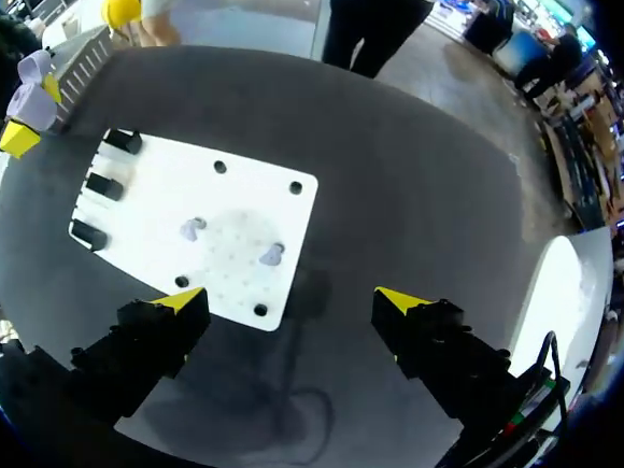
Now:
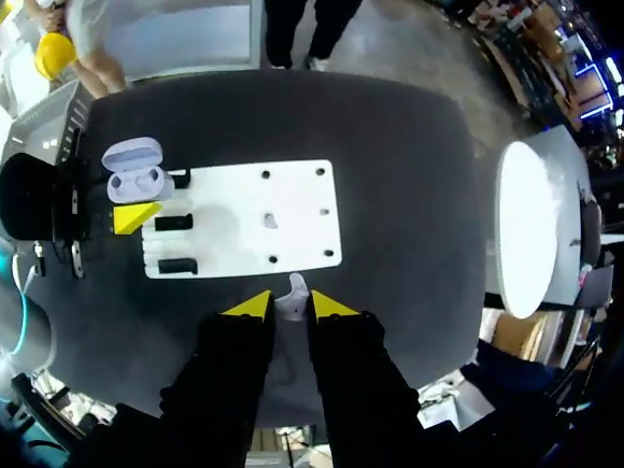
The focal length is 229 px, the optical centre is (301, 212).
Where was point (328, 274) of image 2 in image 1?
[249, 338]
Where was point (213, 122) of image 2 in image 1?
[198, 91]
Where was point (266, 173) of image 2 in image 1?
[221, 165]
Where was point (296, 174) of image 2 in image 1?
[261, 180]
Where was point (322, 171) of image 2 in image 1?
[298, 188]
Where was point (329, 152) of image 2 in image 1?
[322, 167]
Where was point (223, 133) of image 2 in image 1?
[200, 106]
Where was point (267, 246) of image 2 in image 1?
[182, 262]
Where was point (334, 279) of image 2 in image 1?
[254, 347]
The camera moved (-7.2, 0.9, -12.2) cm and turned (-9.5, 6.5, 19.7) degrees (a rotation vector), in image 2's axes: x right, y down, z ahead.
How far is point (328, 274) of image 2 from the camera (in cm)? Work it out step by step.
Same point in image 1: (249, 338)
Lens distortion: too large to triangulate
Depth ≈ 32.7 cm
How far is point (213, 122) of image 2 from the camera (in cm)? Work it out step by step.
Same point in image 1: (198, 91)
Lens distortion: too large to triangulate
Depth ≈ 32.1 cm
